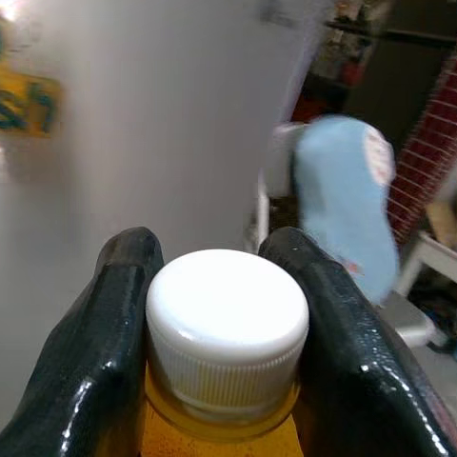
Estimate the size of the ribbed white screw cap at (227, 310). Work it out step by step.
Physical size ≈ 3.0 cm
Edges: (227, 250), (227, 421)
Size in pixels = 421 − 250 = 171 px
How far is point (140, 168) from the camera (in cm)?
34.6
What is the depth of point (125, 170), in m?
0.340
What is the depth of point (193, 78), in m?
0.327
